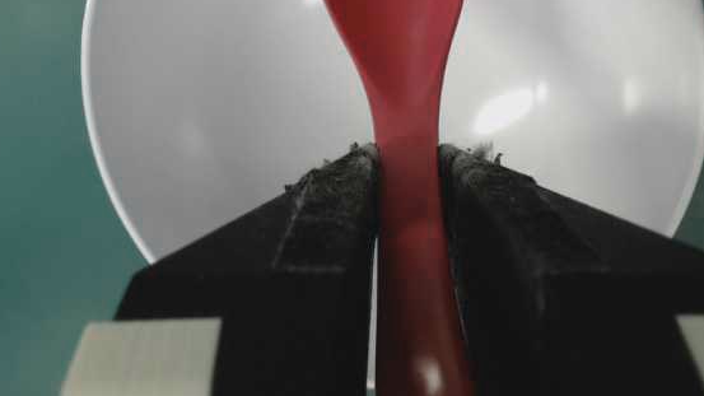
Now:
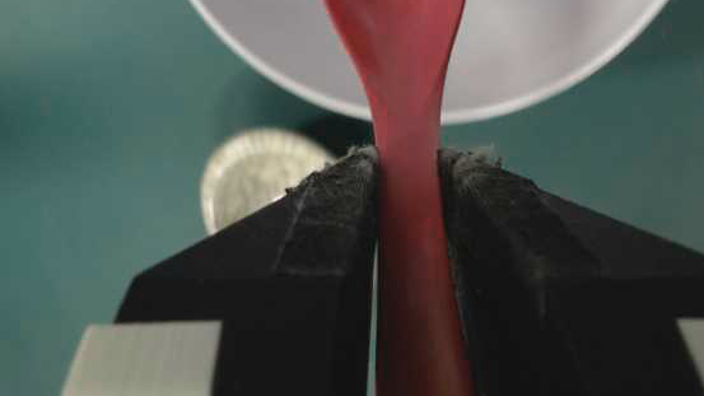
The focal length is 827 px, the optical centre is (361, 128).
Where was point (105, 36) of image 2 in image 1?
[39, 219]
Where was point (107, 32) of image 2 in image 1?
[42, 216]
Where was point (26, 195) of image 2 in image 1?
out of view
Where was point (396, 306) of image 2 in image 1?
on the gripper
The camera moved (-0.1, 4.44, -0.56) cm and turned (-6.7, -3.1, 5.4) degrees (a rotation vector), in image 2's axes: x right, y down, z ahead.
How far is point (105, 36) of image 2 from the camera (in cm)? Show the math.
Match in image 1: (39, 219)
Lens distortion: small
Corrected for the turn = (39, 219) rotated by (6.7, 3.1, -5.4) degrees = (97, 148)
Parallax in y = 148 - 36 = 112 px
Pixels from centre = 148 - 128 = 20 px
Depth = (focal length × move down - pixels from centre × move ahead) / parallax = (827 × 4.44 - 20 × (-0.56)) / 112 = (3671.88 - (-11.2)) / 112 = 3683.08 / 112 = 32.9 cm
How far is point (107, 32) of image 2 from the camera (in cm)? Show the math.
Match in image 1: (42, 216)
Lens distortion: small
Corrected for the turn = (42, 216) rotated by (6.7, 3.1, -5.4) degrees = (99, 145)
Parallax in y = 145 - 32 = 113 px
Pixels from centre = 145 - 128 = 17 px
Depth = (focal length × move down - pixels from centre × move ahead) / parallax = (827 × 4.44 - 17 × (-0.56)) / 113 = (3671.88 - (-9.52)) / 113 = 3681.4 / 113 = 32.6 cm
